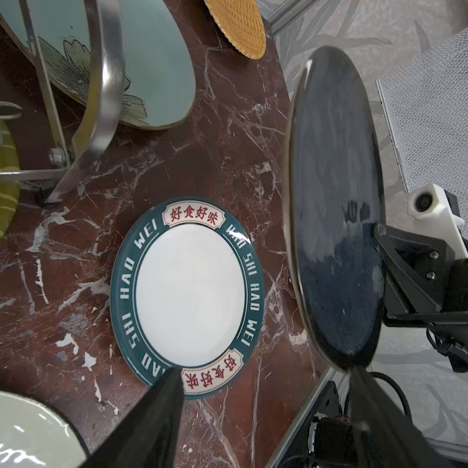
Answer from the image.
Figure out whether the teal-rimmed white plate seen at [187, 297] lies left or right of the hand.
Left
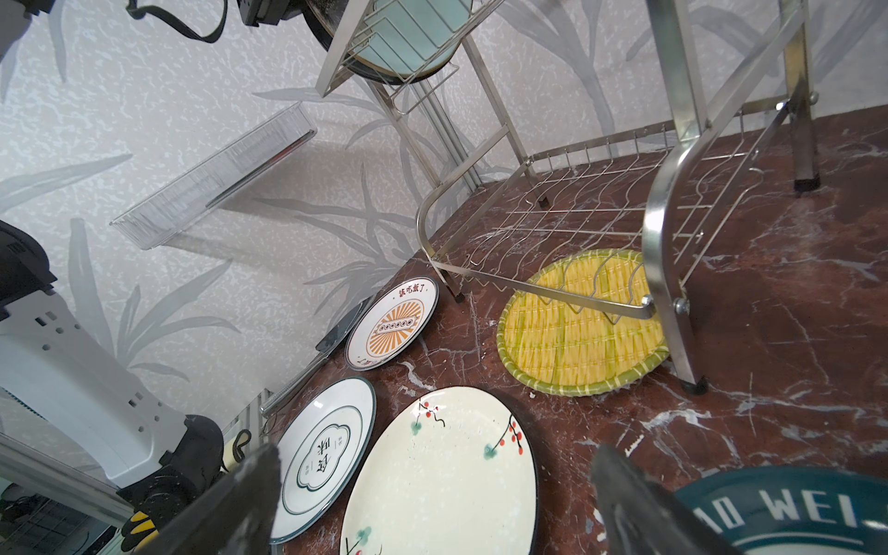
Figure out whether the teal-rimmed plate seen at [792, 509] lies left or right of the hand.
Right
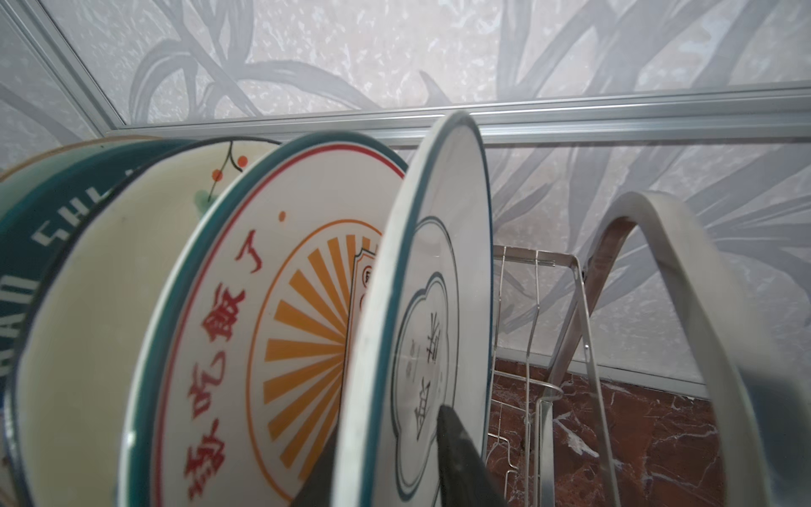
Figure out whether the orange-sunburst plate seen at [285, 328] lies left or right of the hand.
Left
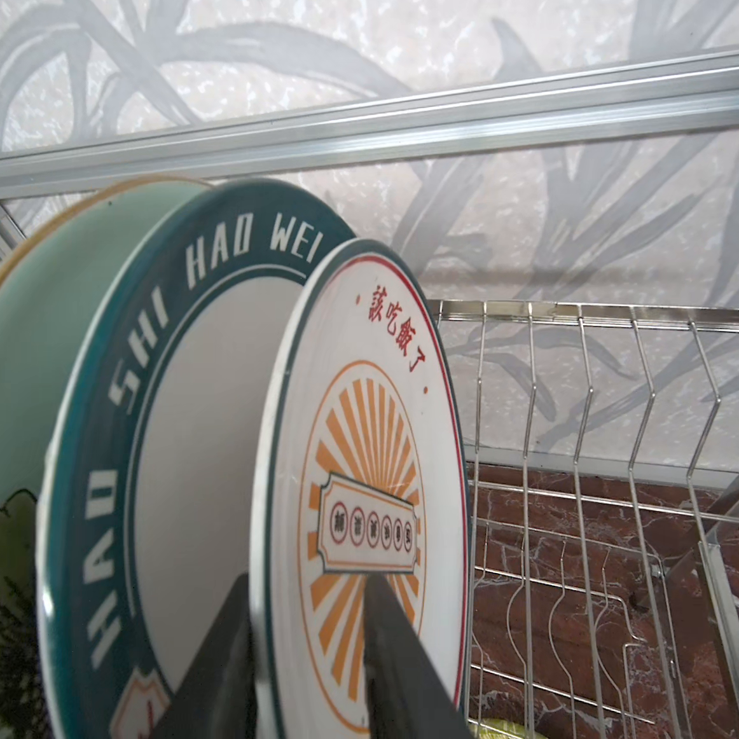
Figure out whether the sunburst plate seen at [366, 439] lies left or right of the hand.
Right
